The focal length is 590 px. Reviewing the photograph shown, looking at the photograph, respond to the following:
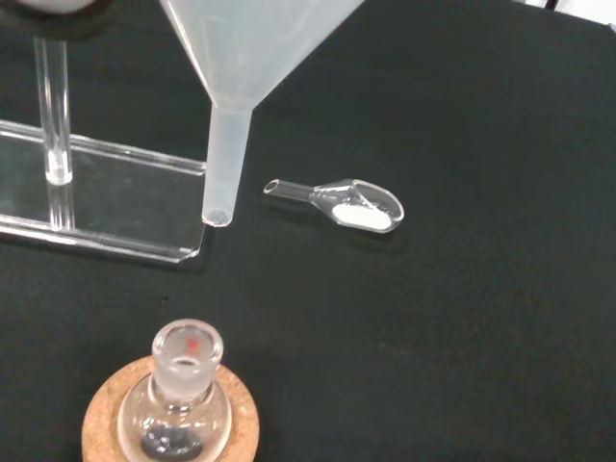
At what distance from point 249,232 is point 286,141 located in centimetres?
11.9

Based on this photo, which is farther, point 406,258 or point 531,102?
point 531,102

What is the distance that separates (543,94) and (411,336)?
1.432ft

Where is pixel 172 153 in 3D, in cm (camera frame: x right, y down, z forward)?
(-10.6, -6.0, 45.1)

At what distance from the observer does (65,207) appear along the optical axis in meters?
0.381

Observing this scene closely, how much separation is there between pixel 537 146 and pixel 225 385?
1.457 feet

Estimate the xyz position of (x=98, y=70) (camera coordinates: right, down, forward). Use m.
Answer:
(-0.180, -0.137, 0.504)

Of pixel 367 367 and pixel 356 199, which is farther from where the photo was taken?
pixel 356 199

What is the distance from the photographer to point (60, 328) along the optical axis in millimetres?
324

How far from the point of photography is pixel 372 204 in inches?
17.43

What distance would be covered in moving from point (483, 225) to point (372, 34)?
31.7 cm

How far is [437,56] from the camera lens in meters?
0.694

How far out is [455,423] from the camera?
343 mm

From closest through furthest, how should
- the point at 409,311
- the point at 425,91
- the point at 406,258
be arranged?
1. the point at 409,311
2. the point at 406,258
3. the point at 425,91

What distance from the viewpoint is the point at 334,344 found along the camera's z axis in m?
0.361

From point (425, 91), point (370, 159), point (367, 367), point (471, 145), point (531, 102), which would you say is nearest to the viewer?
point (367, 367)

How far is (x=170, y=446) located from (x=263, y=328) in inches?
4.54

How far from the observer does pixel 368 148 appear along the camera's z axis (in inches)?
20.60

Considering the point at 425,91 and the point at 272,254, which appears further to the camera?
the point at 425,91

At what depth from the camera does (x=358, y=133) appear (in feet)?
1.762

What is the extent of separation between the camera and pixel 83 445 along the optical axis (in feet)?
0.833

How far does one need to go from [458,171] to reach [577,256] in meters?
0.122

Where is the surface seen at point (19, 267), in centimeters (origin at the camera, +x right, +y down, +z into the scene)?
(-16.9, 2.1, 34.6)
